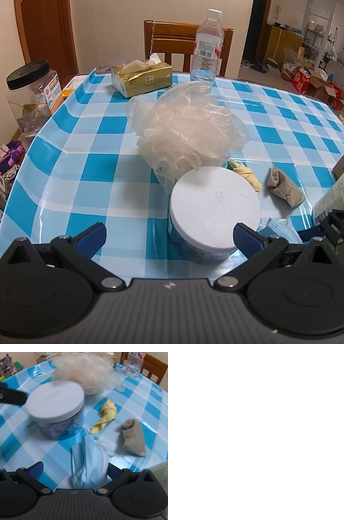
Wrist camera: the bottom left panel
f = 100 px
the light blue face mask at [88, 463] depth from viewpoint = 5 inches
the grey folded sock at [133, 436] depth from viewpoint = 6 inches
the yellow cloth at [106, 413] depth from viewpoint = 7 inches
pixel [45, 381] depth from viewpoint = 11 inches
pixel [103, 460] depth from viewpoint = 5 inches
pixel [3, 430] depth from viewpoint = 7 inches
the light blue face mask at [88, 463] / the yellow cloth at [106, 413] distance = 4 inches
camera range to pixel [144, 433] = 7 inches
